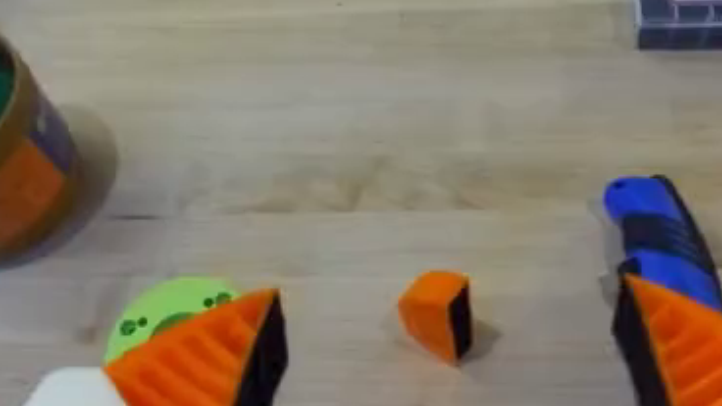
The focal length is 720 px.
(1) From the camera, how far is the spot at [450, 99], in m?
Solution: Roughly 0.517 metres.
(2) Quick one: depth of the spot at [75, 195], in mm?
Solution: Roughly 516 millimetres.
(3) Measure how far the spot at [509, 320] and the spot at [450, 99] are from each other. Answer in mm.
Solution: Roughly 175 millimetres.
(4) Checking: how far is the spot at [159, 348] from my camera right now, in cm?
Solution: Roughly 15.7 centimetres.
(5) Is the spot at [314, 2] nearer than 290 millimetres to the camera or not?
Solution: No.
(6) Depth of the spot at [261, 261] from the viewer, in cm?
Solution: Roughly 47.3 centimetres.
